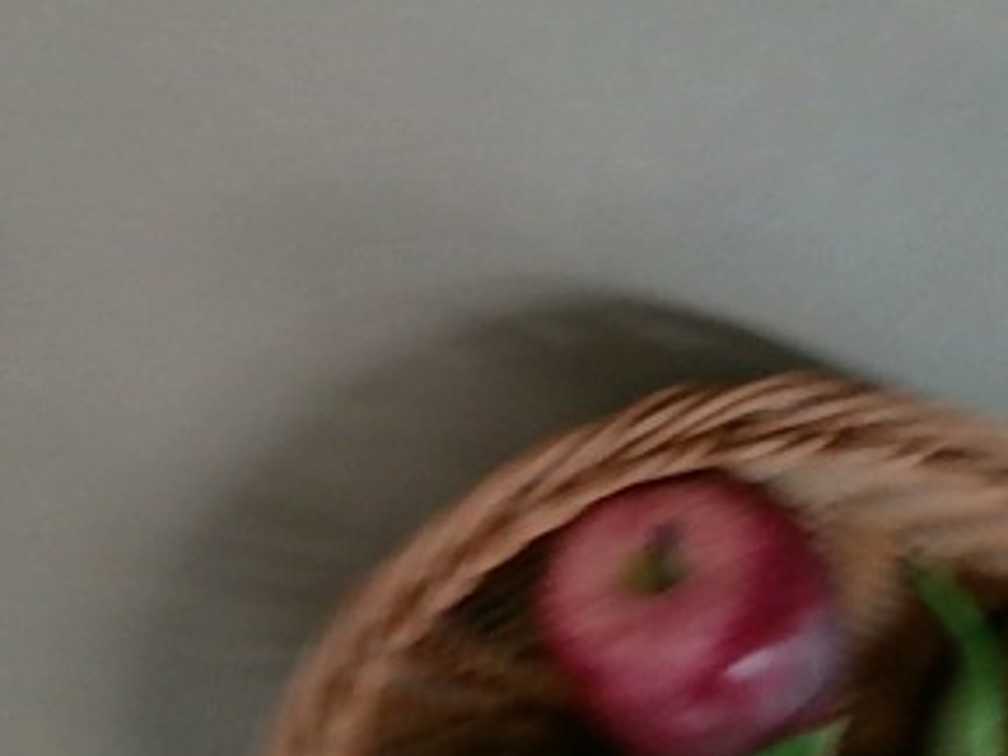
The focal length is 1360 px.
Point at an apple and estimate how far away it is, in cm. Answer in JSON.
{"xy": [680, 607], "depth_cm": 31.7}
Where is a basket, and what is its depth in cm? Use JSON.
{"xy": [425, 698], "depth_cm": 36.2}
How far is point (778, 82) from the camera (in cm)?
35.5
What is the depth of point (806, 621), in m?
0.315
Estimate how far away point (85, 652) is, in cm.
37.2
